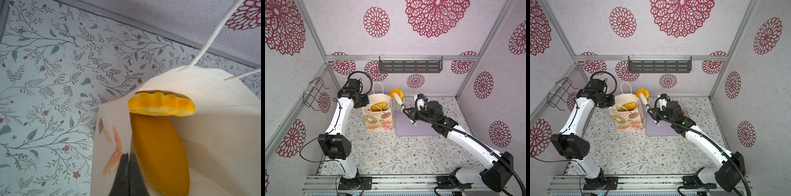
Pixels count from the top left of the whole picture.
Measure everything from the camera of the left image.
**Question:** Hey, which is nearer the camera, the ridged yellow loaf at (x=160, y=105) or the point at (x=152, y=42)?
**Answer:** The ridged yellow loaf at (x=160, y=105).

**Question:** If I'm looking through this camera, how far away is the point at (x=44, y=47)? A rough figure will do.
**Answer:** Around 304 mm.

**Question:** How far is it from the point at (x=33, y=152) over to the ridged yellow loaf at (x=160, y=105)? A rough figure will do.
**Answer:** Around 343 mm.

